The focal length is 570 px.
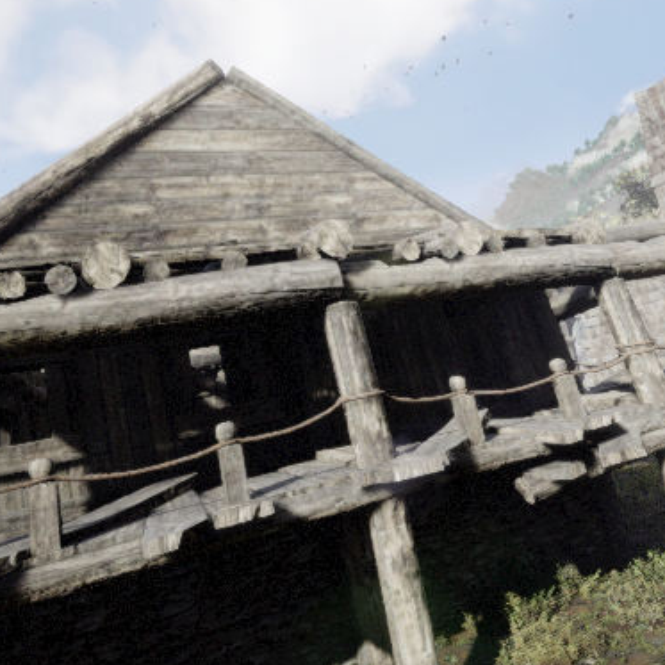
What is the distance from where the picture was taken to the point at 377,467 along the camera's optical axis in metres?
5.52

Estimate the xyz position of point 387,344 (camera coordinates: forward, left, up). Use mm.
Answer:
(8838, -892, -205)

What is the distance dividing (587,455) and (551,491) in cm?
70

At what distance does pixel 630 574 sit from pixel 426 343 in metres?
4.80

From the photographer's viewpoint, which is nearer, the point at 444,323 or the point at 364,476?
the point at 364,476

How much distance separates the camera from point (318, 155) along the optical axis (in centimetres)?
932

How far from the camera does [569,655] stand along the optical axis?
6.44 metres

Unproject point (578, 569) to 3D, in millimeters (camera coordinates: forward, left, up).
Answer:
(8707, -3997, -3847)

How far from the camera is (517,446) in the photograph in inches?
250

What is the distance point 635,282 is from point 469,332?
41.4 feet

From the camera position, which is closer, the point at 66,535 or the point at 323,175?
the point at 66,535

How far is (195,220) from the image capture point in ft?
28.2

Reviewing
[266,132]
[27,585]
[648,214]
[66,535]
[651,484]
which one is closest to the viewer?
[27,585]

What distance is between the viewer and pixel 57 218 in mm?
8117

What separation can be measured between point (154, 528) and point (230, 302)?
7.25 feet

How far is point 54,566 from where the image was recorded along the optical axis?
15.5 feet

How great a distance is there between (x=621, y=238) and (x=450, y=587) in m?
6.82

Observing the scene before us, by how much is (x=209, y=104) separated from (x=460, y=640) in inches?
337

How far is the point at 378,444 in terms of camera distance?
18.9 feet

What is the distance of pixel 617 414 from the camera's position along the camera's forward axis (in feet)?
21.1

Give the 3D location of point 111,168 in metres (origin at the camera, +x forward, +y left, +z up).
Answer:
(8.42, 3.02, 2.26)

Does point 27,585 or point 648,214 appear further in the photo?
point 648,214

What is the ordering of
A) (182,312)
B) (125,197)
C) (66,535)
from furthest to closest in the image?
1. (125,197)
2. (182,312)
3. (66,535)
